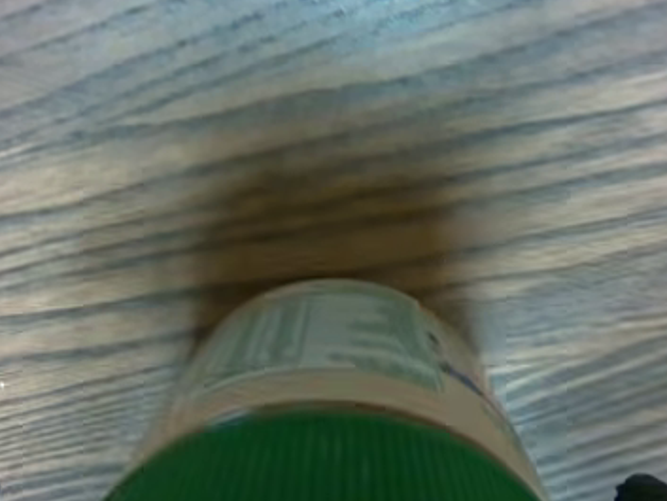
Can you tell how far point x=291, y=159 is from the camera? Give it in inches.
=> I'd estimate 4.9 inches.
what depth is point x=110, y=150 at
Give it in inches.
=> About 4.9 inches.
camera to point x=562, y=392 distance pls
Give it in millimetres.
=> The camera is 134 millimetres from point x=562, y=392.
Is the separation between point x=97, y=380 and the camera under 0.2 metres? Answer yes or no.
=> yes
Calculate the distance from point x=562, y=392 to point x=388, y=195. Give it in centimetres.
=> The distance is about 5.8 centimetres.
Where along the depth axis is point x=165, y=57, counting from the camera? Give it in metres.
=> Depth: 0.121 metres.
